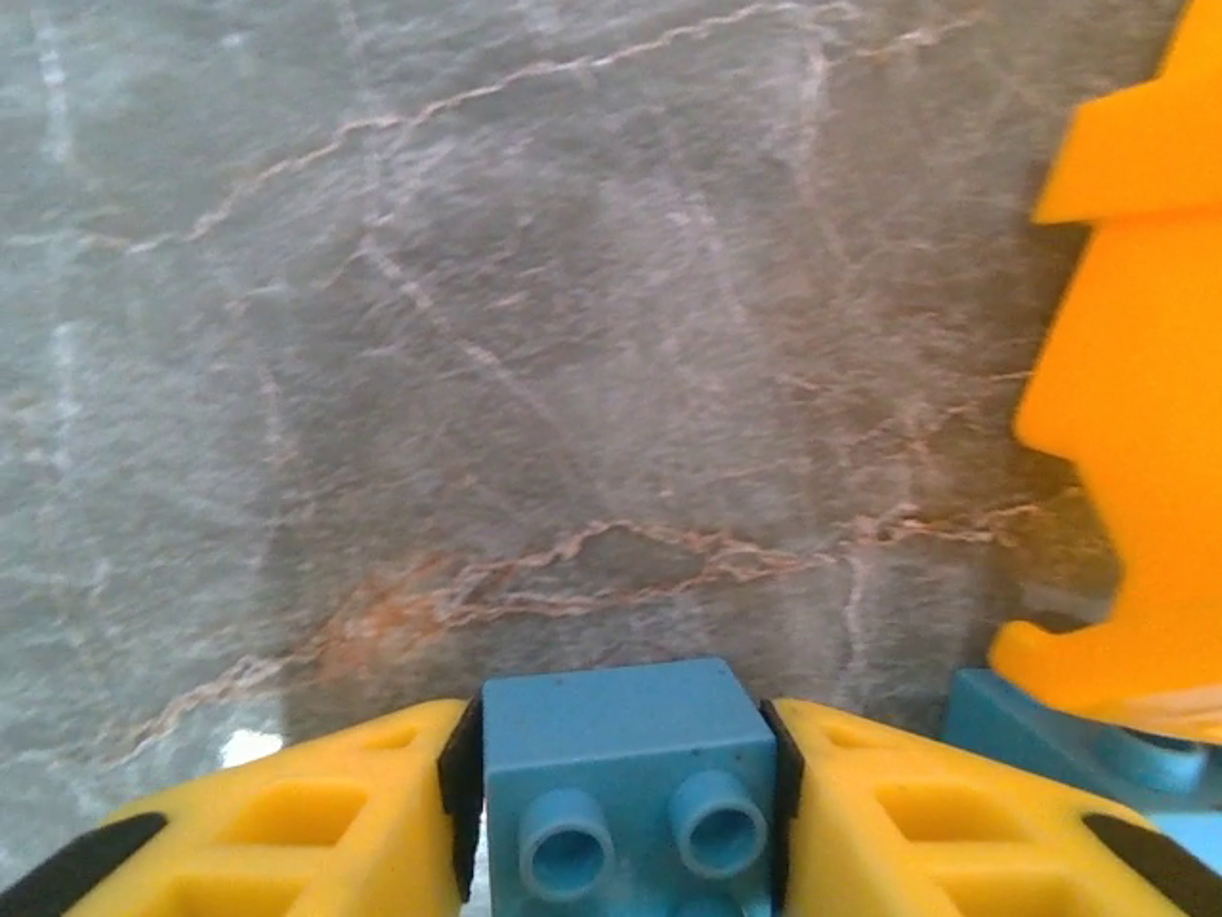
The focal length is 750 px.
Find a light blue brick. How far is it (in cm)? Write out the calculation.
Location: (631, 778)
Endpoints: (485, 788), (772, 788)
Span in pixels = 772 - 485 = 287 px
Physical span: about 3.0 cm
Distance = focal length * physical span / span in pixels = 750 * 3.0 / 287 = 7.8 cm
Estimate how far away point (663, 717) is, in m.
0.08
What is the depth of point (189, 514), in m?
0.08
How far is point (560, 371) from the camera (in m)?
0.09
